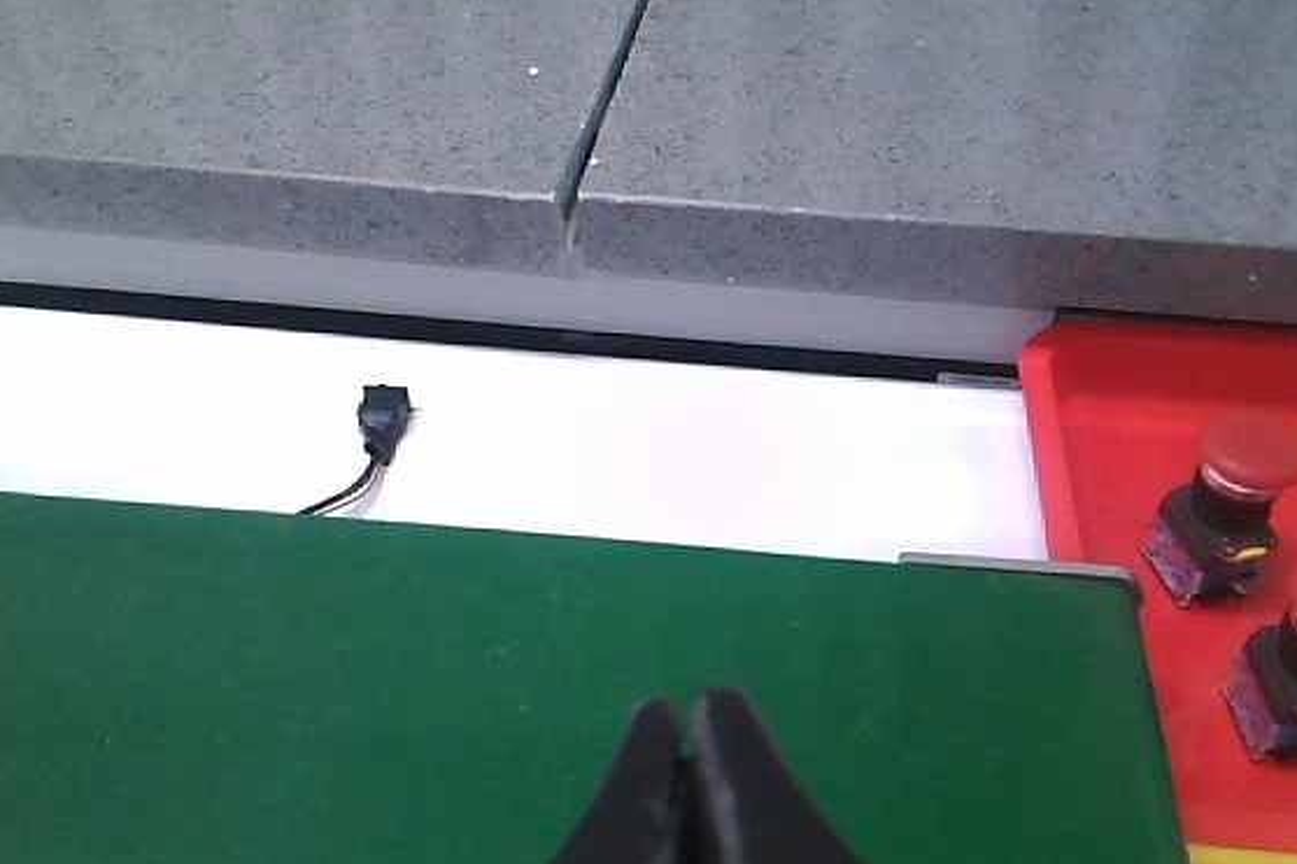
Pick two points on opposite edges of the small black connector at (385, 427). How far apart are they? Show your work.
Real span ≈ 3.8 cm
Edge pixels: (385, 385), (385, 464)
Apparent span = 464 - 385 = 79 px
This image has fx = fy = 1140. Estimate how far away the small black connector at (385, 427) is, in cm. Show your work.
Depth = focal length × real span / apparent span = 1140 × 3.8 / 79 = 54.8 cm
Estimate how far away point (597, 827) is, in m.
0.088
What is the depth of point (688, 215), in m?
0.489
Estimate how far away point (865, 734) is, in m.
0.339
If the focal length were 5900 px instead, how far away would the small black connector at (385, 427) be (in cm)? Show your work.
Depth = focal length × real span / apparent span = 5900 × 3.8 / 79 = 283.8 cm
